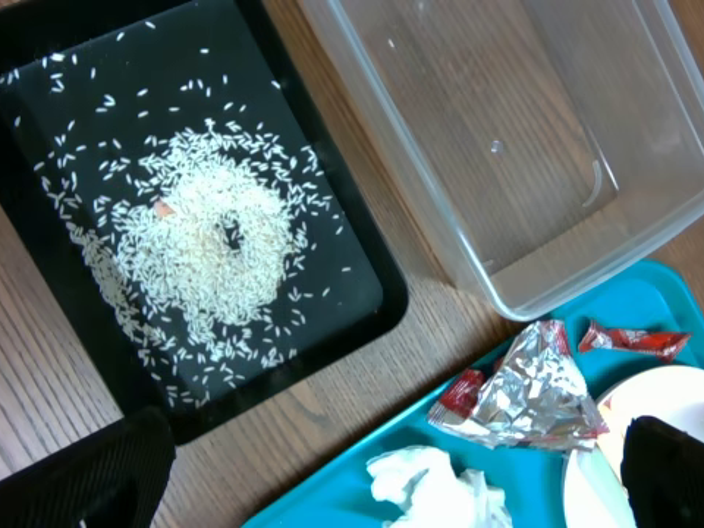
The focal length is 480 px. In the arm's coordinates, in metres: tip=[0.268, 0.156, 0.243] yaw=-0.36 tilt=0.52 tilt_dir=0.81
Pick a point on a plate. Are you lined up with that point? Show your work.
Plate: pixel (666, 389)
Spot straight below the gripper: (320, 320)
Gap right in the picture ≈ 0.266 m
Gap up in the picture ≈ -0.055 m
Picture right, in the arm's axes = (cos(yaw), sin(yaw)) = (cos(-0.36), sin(-0.36)) = (0.936, -0.352)
Picture up, in the arm's axes = (-sin(yaw), cos(yaw)) = (0.352, 0.936)
Move = gap right * picture right + gap up * picture up = 0.266 * (0.936, -0.352) + (-0.055) * (0.352, 0.936) = (0.230, -0.145) m
New position = tip + move = (0.268, 0.156) + (0.230, -0.145) = (0.498, 0.011) m
Distance to move = sqrt(0.230^2 + (-0.145)^2) = 0.272 m
Lined up (within 0.02 m)? 0.272 >= 0.02, so no
